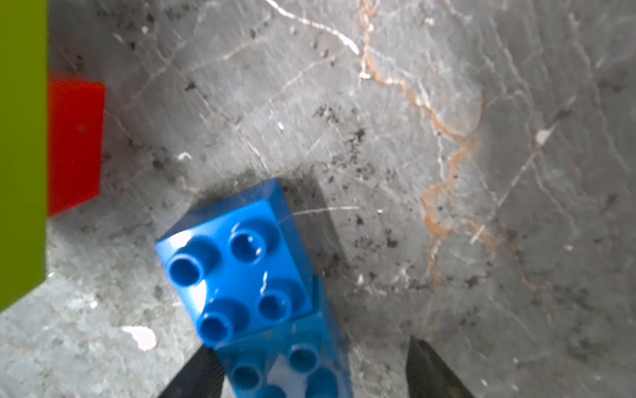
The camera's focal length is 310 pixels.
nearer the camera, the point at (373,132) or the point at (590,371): point at (373,132)
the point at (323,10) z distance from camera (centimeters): 8.0
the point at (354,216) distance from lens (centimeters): 9.7
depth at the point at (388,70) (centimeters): 8.4
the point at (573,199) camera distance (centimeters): 9.5
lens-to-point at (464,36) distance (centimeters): 8.1
